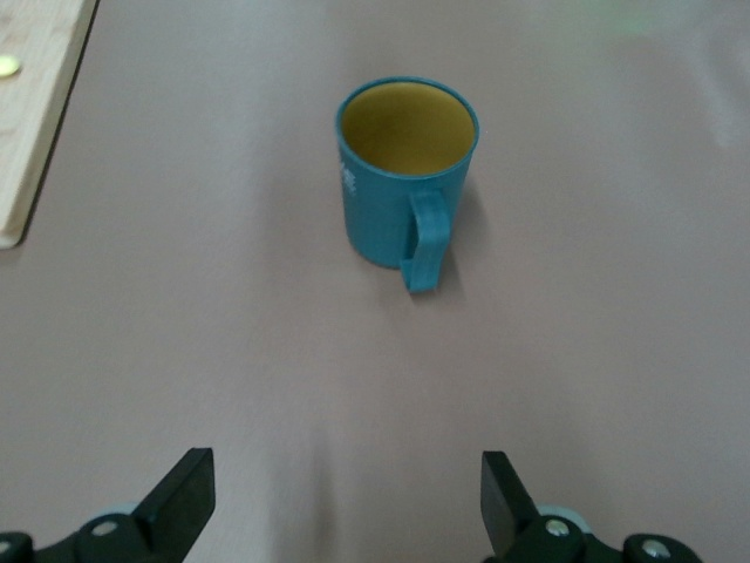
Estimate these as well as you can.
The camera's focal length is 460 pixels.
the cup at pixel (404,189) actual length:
117 mm
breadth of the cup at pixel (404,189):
72 mm
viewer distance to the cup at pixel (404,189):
243 mm
